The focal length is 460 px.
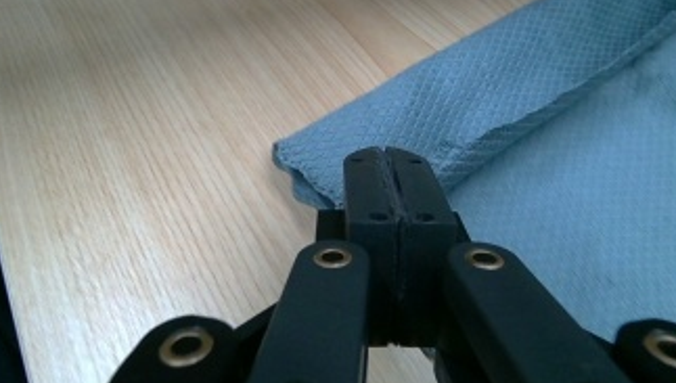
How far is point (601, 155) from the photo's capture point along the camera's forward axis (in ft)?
0.47

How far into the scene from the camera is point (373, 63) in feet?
0.54

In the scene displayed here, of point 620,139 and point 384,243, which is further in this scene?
point 620,139

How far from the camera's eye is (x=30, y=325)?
11.3 centimetres

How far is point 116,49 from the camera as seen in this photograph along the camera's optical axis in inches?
6.58

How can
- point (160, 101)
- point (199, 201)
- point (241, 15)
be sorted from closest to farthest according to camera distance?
point (199, 201)
point (160, 101)
point (241, 15)

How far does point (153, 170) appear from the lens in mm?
138

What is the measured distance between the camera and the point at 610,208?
0.13 m

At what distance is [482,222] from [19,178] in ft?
0.44

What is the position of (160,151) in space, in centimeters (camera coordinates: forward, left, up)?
(14.2, 5.5, 1.2)

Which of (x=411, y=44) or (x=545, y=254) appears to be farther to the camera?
(x=411, y=44)

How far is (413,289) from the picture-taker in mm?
76

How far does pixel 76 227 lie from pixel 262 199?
0.171 feet

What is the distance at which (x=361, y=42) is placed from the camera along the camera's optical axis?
0.17 metres

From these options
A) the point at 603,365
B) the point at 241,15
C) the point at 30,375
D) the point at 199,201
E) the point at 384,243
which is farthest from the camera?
the point at 241,15

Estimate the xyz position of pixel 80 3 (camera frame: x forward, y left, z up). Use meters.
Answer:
(0.181, 0.104, 0.076)

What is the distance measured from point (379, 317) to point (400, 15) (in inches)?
5.40

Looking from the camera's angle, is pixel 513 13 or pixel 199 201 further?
pixel 513 13

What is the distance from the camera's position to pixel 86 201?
0.434ft

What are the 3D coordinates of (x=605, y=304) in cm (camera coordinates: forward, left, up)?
(10.4, -6.1, -2.6)

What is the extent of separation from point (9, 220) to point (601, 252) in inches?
6.46

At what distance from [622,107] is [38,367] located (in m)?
0.19
